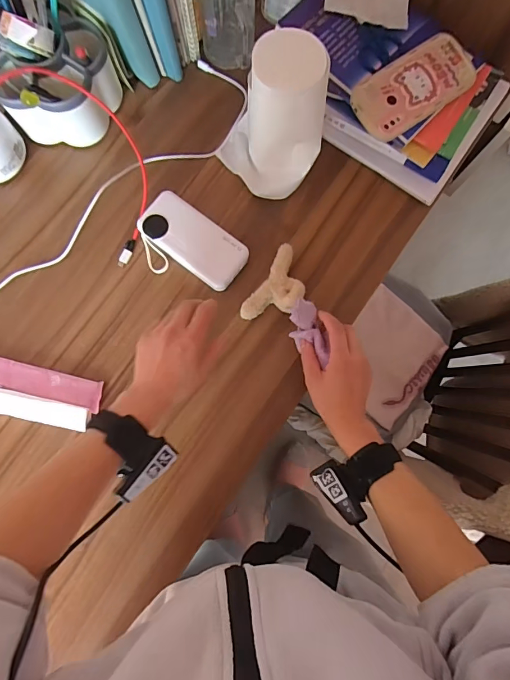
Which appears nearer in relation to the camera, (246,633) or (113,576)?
(246,633)

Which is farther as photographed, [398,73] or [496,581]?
[398,73]

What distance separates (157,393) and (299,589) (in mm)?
227

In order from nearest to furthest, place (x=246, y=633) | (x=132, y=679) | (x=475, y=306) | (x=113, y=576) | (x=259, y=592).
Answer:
(x=132, y=679) < (x=246, y=633) < (x=259, y=592) < (x=113, y=576) < (x=475, y=306)

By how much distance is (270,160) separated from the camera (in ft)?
1.738

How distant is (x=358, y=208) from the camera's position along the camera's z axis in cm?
58.2

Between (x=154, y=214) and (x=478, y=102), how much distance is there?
480mm

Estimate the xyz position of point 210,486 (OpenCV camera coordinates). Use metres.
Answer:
(-0.056, 0.186, 0.522)

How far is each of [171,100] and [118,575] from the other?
650 millimetres

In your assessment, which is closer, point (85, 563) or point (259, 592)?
point (259, 592)

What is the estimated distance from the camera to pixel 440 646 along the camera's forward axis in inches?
12.26

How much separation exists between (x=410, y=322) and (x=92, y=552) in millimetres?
660

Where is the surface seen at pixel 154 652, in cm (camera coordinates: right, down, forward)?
(-5.9, 18.2, 23.9)

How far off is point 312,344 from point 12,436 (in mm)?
396

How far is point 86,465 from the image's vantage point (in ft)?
1.199

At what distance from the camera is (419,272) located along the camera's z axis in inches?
56.22

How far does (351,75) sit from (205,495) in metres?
0.584

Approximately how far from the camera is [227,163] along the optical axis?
0.585 meters

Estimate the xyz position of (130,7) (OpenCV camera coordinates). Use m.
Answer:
(-0.149, -0.396, 0.489)

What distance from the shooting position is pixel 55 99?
504 millimetres

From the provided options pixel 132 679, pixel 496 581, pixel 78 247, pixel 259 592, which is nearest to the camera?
pixel 132 679

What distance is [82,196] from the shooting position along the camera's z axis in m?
0.579

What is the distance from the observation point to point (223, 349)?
54.5 centimetres
